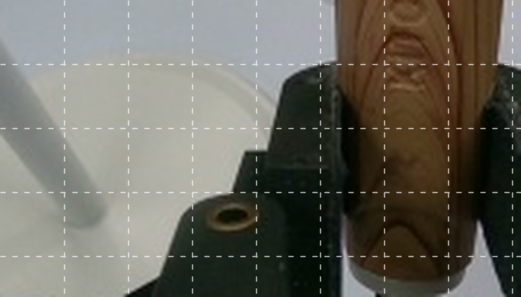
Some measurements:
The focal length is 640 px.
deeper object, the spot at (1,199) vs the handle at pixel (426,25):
The spot at (1,199)
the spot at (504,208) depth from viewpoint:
3.2 in
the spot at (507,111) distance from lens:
3.3 in
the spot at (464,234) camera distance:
3.6 in
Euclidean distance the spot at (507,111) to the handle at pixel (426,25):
0.7 in
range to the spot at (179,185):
12.9 in
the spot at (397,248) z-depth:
3.6 in
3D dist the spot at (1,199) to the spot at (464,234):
11.6 in
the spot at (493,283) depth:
11.0 in
